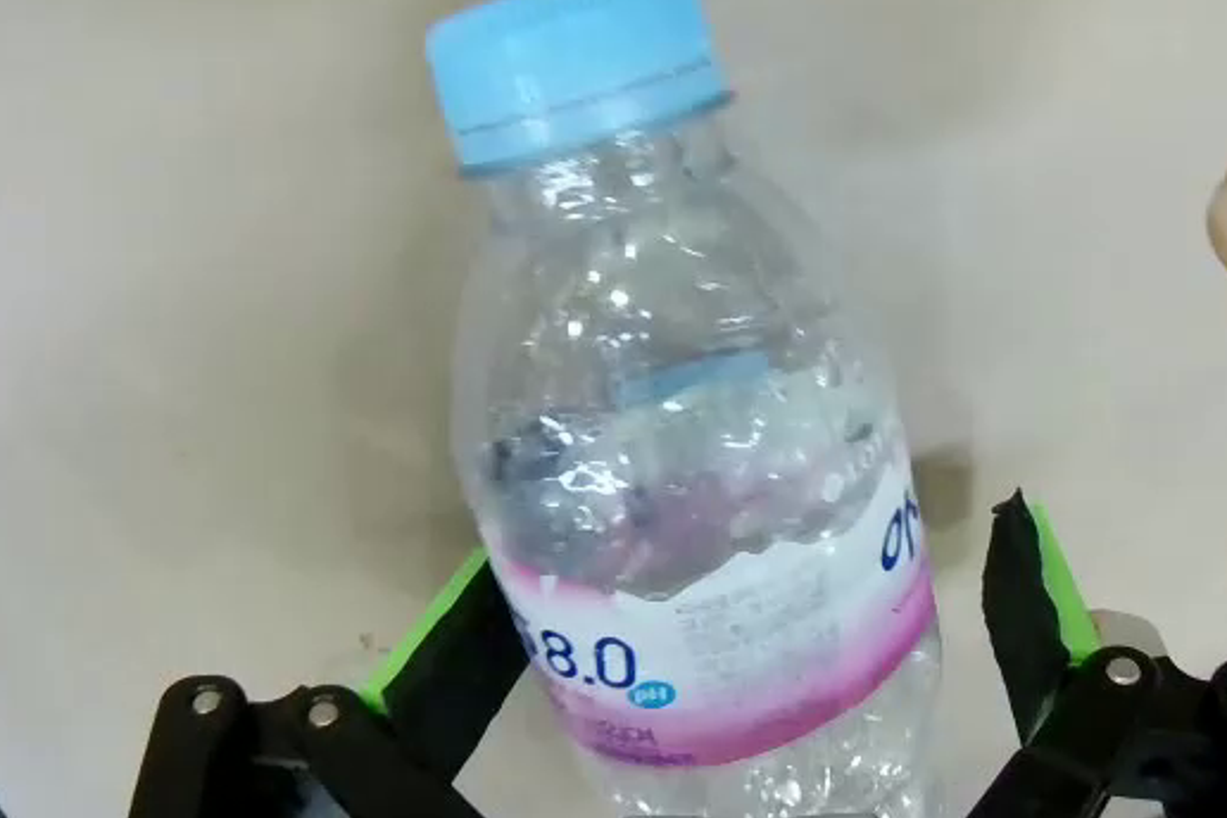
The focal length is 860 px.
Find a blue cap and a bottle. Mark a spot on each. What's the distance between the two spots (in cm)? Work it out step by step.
Blue cap: at (557, 65), depth ≈ 8.8 cm
Bottle: at (683, 457), depth ≈ 9.4 cm
Difference across the image ≈ 4.4 cm
Depth difference = 9.4 − 8.8 = 0.6 cm
Straight-line distance = √(difference across the image² + depth difference²) = √(4.4² + 0.6²) = 4.4 cm
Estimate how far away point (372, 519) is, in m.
0.135
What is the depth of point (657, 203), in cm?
9.6
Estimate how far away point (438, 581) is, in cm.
14.0
